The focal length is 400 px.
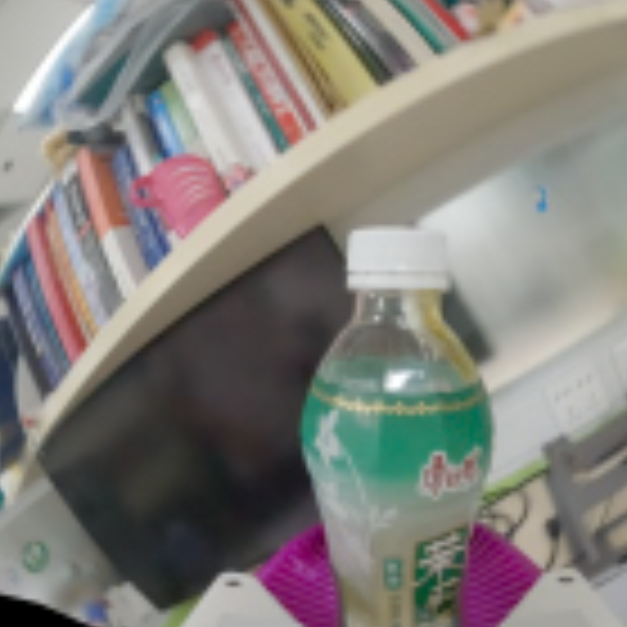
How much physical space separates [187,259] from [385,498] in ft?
0.942

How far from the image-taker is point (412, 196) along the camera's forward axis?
19.29 inches

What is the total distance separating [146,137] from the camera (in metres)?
0.396

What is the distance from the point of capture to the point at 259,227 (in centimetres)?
35.0

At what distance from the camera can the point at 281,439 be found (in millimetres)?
468

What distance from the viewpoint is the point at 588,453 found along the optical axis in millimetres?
378

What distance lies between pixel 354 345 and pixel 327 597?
0.070m

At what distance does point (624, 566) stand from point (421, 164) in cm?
51.6

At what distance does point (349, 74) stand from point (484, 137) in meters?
0.232

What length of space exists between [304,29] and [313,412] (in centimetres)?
37.9

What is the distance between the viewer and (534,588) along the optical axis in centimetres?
7.3

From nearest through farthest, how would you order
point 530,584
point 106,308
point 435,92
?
point 530,584 → point 435,92 → point 106,308

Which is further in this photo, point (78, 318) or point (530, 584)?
point (78, 318)

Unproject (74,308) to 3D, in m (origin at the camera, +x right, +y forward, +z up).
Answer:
(-0.337, 0.472, 0.017)

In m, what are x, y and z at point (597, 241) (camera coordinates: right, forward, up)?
(0.382, 0.436, 0.114)

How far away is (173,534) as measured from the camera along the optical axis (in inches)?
18.47

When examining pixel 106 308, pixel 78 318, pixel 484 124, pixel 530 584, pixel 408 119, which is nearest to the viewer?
pixel 530 584

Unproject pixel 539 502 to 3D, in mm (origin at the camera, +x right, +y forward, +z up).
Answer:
(302, 431, -258)

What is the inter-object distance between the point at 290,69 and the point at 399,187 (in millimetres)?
242

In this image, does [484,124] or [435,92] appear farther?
[484,124]

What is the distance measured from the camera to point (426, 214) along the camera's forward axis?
49.6cm

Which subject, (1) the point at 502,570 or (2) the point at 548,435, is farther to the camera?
(2) the point at 548,435

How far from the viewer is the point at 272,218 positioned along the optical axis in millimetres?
348
